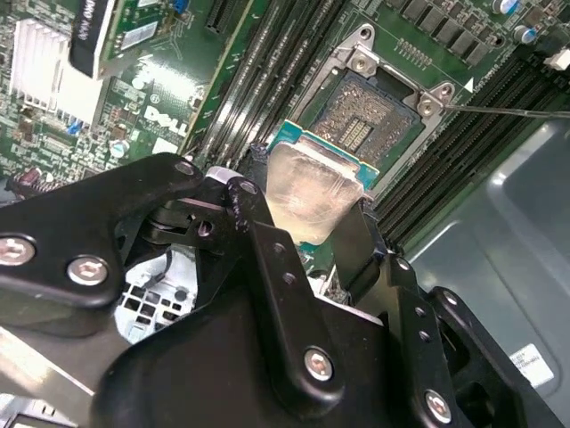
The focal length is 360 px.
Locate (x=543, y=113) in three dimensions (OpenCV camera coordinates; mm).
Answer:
(147, -56, 197)

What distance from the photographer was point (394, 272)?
0.113m

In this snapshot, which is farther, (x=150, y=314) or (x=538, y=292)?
(x=150, y=314)

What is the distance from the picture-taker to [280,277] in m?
0.077

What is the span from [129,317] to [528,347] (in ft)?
0.856

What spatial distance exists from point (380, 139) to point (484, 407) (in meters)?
0.153

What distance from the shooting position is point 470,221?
0.225 meters

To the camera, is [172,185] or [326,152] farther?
[326,152]

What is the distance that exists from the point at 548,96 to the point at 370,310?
0.572 ft

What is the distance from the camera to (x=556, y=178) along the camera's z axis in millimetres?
189

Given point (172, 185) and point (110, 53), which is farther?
point (110, 53)

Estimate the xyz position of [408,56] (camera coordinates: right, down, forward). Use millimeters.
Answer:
(66, -82, 184)

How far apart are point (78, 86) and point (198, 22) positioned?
73 mm

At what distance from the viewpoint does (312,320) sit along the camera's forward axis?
71 mm

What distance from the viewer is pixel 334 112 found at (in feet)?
0.657

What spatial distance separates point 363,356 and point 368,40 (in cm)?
15.9

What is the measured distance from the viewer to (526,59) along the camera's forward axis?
17.6cm

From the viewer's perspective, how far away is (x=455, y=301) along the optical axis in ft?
0.362

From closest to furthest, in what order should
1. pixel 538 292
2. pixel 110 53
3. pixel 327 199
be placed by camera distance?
pixel 110 53, pixel 327 199, pixel 538 292

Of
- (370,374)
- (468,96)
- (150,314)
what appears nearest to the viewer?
(370,374)

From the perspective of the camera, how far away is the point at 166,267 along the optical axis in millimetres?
289

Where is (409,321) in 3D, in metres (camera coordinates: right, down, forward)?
(0.031, 0.027, 0.088)

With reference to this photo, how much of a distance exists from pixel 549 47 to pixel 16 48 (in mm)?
260
